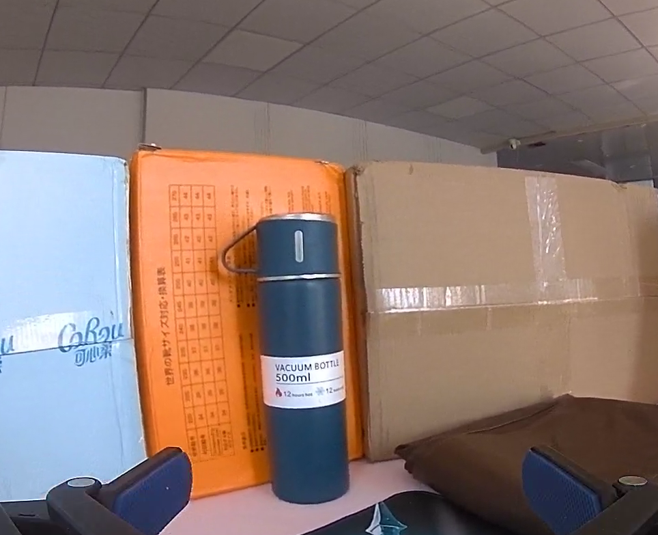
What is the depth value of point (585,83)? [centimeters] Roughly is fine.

~394 cm

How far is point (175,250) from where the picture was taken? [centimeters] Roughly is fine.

~39 cm

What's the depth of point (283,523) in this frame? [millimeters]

~335 mm

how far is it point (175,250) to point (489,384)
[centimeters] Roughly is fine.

~32 cm

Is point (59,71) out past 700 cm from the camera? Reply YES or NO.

NO

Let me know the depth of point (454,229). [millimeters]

~476 mm

